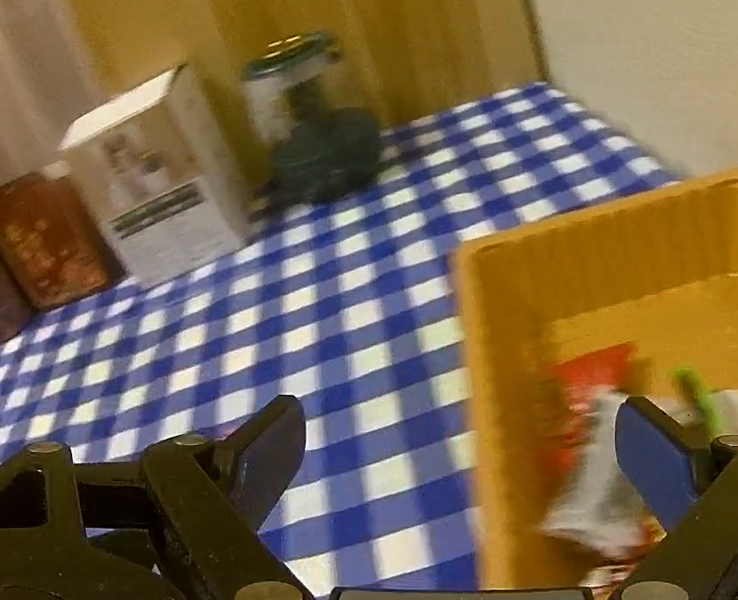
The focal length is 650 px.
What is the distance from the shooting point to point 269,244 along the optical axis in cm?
67.2

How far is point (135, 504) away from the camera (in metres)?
0.088

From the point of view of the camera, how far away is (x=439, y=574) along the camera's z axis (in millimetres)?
321

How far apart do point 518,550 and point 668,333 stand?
0.202 m

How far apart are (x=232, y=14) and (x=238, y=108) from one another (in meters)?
0.112

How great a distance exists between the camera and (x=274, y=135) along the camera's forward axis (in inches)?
26.18

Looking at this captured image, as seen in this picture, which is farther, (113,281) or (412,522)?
(113,281)

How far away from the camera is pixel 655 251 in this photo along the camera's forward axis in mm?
403

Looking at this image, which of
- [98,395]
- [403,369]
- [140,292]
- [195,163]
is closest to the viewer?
[403,369]

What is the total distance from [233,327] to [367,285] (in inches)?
5.02

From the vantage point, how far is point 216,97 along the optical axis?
73.2 centimetres

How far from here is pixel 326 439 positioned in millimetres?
431

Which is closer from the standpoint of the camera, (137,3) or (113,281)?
(137,3)

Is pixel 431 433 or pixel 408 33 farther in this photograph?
pixel 408 33

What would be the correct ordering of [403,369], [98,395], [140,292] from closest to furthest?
[403,369] → [98,395] → [140,292]

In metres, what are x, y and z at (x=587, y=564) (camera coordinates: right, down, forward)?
(0.097, 0.124, 0.275)

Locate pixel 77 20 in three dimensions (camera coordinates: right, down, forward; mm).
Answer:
(-346, -309, 658)

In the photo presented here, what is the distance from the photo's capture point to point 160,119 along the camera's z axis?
0.599m

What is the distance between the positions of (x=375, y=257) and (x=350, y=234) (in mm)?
59

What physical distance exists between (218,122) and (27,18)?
1.046 metres

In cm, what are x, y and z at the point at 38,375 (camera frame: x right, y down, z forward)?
(-35.3, 8.4, 63.7)

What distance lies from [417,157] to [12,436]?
1.697 ft

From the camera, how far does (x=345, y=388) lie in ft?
1.522
